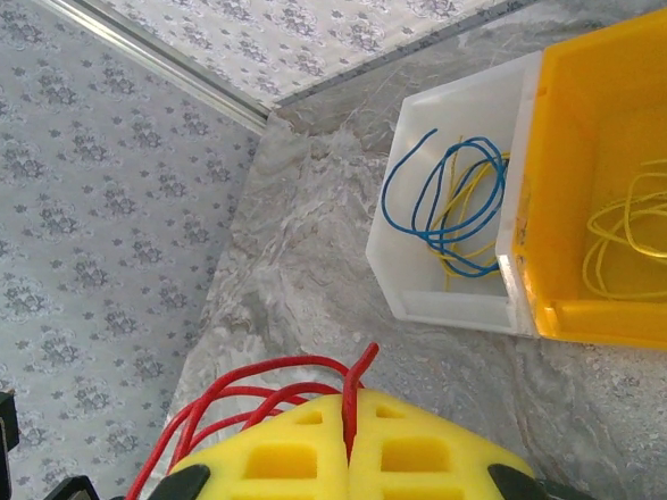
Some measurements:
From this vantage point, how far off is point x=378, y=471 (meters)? 0.062
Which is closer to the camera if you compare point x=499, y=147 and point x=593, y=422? point x=593, y=422
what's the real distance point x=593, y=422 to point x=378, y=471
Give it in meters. 0.260
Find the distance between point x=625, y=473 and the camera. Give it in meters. 0.242
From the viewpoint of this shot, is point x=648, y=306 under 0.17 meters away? No
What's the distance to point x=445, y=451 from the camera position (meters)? 0.069
